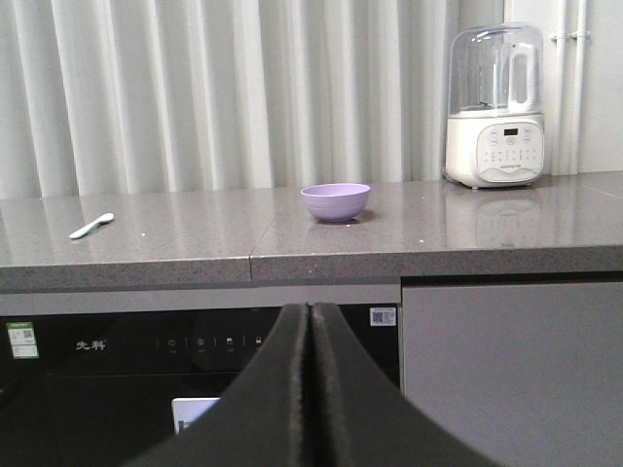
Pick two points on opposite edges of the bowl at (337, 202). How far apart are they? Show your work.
Actual size ≈ 11.5 cm
Edges: (304, 202), (366, 202)
Apparent size = 366 - 304 = 62 px
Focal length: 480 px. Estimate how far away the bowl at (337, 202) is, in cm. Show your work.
Depth = focal length × actual size / apparent size = 480 × 11.5 / 62 = 89.0 cm
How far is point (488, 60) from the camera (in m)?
1.141
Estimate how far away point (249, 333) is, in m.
0.785
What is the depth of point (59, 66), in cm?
138.3
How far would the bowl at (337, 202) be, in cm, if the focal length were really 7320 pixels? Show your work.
Depth = focal length × actual size / apparent size = 7320 × 11.5 / 62 = 1357.7 cm
